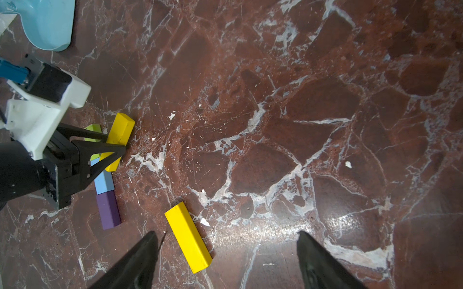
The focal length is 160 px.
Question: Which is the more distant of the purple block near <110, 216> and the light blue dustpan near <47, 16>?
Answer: Farther: the light blue dustpan

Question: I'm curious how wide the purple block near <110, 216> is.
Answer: That'd be about 3.3 cm.

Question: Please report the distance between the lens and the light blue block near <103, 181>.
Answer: The camera is 29.4 cm from the light blue block near <103, 181>.

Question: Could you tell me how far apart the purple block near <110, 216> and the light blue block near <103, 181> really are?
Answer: The distance is about 5.9 cm.

